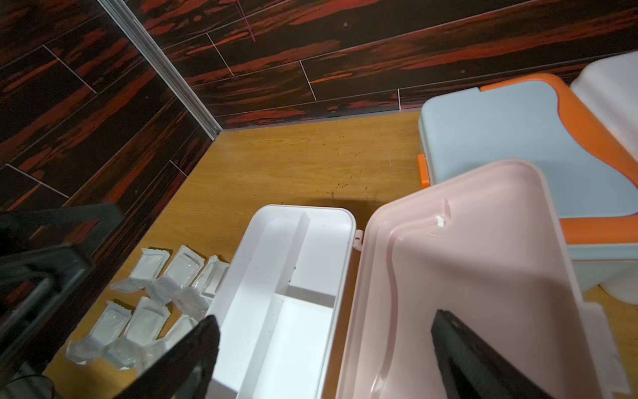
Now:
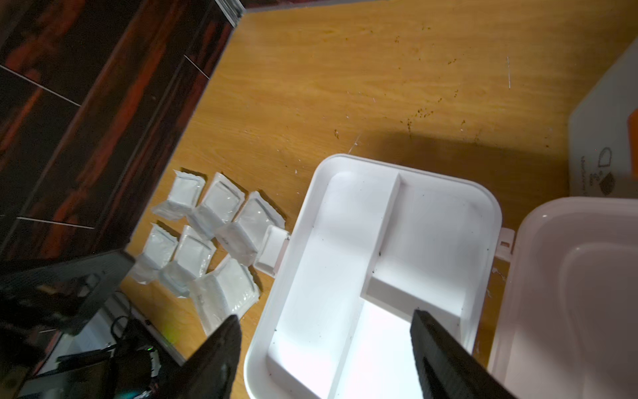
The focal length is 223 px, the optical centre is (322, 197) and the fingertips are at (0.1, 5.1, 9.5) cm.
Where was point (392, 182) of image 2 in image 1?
[299, 217]
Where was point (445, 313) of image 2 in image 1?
[329, 297]
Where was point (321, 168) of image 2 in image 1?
[256, 216]
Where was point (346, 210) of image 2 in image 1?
[273, 243]
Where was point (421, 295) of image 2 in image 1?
[316, 288]
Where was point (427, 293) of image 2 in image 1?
[319, 286]
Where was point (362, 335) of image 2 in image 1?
[277, 327]
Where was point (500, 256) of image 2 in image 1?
[355, 246]
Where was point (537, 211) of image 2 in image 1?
[372, 217]
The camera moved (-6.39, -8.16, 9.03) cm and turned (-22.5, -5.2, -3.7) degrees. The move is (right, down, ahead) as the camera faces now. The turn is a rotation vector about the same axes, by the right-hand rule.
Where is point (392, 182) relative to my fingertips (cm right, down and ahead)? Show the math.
Same point in image 1: (299, 217)
Lens distortion: small
Without the rotation = (299, 217) rotated by (22.5, 5.2, 3.7) degrees = (321, 126)
Parallax in x = 321 − 392 = -71 px
Pixels from centre = 321 − 322 = -1 px
Depth = (focal length × move right − pixels from centre × move ahead) / parallax = (223 × (-6.39) − (-1) × 9.03) / (-71) = (-1424.97 − (-9.03)) / (-71) = -1415.94 / (-71) = 19.9 cm
Right of the camera = (x − centre x) × depth / focal length = (392 − 322) × 19.9 / 223 = 6.2 cm
Down from the camera = (y − centre y) × depth / focal length = (182 − 197) × 19.9 / 223 = -1.3 cm
Offset = (right, down, depth) − fingertips = (6.2, -1.3, 19.9) − (0.1, 5.1, 9.5) = (6.1, -6.4, 10.4) cm
Is that point where the fingertips would close? no
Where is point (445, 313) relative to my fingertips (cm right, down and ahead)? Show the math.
Same point in image 1: (329, 297)
Lens distortion: small
Without the rotation = (329, 297) rotated by (22.5, 5.2, 3.7) degrees = (345, 205)
Parallax in y = 205 − 313 = -108 px
Pixels from centre = 205 − 197 = 8 px
Depth = (focal length × move down − pixels from centre × move ahead) / parallax = (223 × (-8.16) − 8 × 9.03) / (-108) = (-1819.68 − 72.24) / (-108) = -1891.92 / (-108) = 17.5 cm
Right of the camera ≈ 9.6 cm
Down from the camera ≈ 8.5 cm
Offset = (right, down, depth) − fingertips = (9.6, 8.5, 17.5) − (0.1, 5.1, 9.5) = (9.5, 3.4, 8.0) cm
Is that point where the fingertips would close? no
